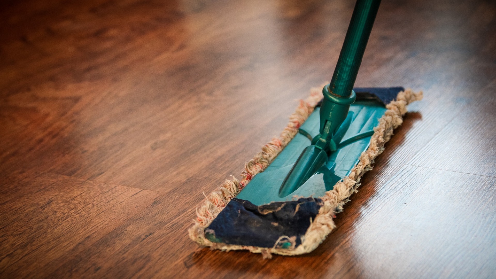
[INFO] the mop pad near column 301, row 210 width (real): 6 inches.
[INFO] sensor-to-green plastic swivel joint near column 332, row 118 distance: 41 inches.
